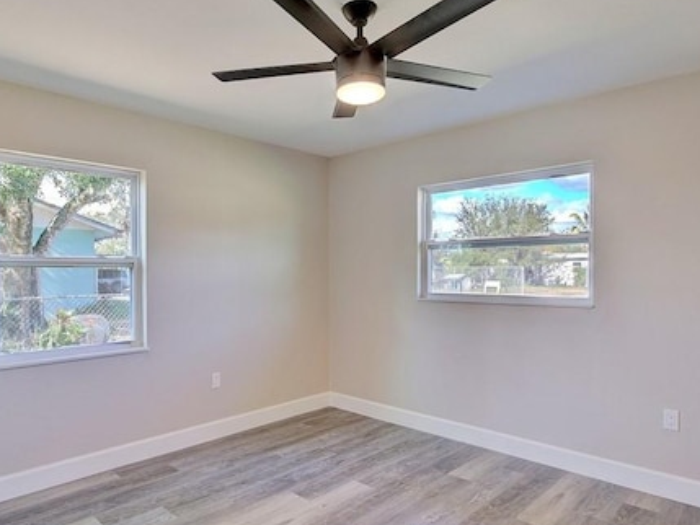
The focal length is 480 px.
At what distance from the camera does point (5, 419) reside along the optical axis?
2.70 meters

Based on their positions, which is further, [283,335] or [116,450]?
[283,335]

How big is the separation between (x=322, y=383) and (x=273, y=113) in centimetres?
261

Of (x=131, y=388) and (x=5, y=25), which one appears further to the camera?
(x=131, y=388)

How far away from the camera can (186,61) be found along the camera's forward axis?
255cm

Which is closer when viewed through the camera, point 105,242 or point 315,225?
point 105,242

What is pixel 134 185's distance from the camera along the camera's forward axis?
340cm

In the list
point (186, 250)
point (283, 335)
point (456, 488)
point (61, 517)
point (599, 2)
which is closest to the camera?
point (599, 2)

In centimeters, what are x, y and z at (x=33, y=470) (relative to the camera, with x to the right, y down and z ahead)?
(-192, 126, 279)

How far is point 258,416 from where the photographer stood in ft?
13.3

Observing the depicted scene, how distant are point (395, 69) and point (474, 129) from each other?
6.19ft

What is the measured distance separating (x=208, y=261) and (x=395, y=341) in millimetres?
1747

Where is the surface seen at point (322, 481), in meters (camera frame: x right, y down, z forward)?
(-0.18, 1.39, 3.01)

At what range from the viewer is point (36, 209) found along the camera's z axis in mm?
2934

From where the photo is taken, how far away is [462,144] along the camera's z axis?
151 inches

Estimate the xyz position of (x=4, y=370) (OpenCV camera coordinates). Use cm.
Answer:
(-204, 64, 271)

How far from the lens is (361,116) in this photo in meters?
3.52

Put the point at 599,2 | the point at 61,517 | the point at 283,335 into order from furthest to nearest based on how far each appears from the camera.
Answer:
1. the point at 283,335
2. the point at 61,517
3. the point at 599,2

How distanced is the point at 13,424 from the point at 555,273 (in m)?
3.58

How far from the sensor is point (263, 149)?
4205 millimetres

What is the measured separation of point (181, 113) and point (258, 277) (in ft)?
4.85

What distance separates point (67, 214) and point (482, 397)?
3.21m

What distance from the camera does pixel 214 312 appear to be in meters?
3.81
